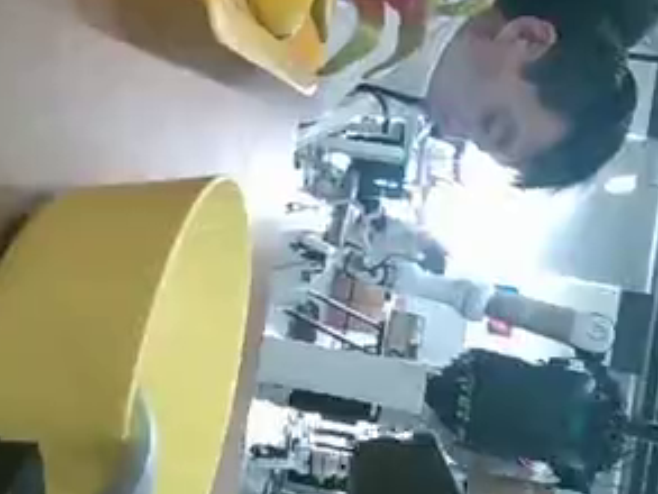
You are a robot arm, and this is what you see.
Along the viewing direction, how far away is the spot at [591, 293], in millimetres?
It's 7108 millimetres away.
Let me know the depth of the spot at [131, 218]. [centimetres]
That's 20.3 centimetres.
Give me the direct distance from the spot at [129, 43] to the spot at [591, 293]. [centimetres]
approx 717.2 centimetres
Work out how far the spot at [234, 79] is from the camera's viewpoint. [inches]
I'd say 16.5 inches.
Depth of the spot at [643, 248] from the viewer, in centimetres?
Close to 704.7 centimetres.
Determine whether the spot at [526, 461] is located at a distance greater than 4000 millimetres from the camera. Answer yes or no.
No
